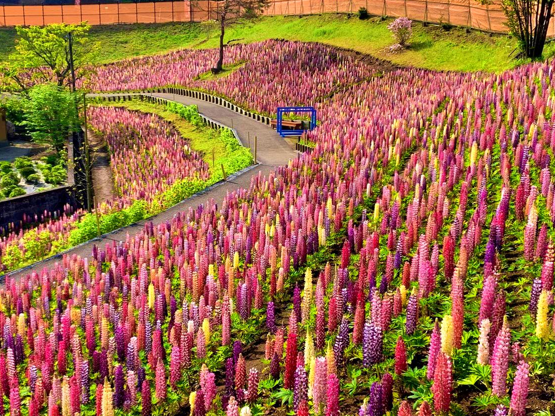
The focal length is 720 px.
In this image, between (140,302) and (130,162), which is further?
(130,162)

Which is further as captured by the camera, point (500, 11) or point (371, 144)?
point (500, 11)

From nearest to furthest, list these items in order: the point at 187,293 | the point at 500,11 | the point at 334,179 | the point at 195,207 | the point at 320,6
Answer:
1. the point at 187,293
2. the point at 334,179
3. the point at 195,207
4. the point at 500,11
5. the point at 320,6

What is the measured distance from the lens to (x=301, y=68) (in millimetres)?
56167

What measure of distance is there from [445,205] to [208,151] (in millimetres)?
28777

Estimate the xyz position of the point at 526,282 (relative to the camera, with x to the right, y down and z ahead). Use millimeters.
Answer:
(3495, 1051, 9975)

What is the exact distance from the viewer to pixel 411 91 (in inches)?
1624

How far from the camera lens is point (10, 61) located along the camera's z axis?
199ft

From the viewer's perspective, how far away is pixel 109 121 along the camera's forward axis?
170 feet

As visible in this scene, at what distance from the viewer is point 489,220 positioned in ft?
41.2

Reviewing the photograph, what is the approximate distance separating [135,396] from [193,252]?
6094 mm

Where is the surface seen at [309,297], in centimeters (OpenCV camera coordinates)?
(48, 132, 1054)

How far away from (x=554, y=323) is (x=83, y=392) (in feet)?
21.2

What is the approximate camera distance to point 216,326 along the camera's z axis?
1134 centimetres

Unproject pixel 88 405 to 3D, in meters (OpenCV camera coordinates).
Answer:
(-2.67, 2.79, 10.00)

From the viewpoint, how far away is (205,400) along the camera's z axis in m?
8.38

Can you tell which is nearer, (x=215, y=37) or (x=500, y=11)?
(x=500, y=11)

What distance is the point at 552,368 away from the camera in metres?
7.68

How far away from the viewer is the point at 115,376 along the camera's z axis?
9470mm

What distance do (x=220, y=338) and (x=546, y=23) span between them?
35923mm

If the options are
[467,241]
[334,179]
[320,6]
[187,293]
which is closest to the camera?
[467,241]

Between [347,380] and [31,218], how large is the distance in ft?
86.8

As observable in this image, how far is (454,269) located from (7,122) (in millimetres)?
49485
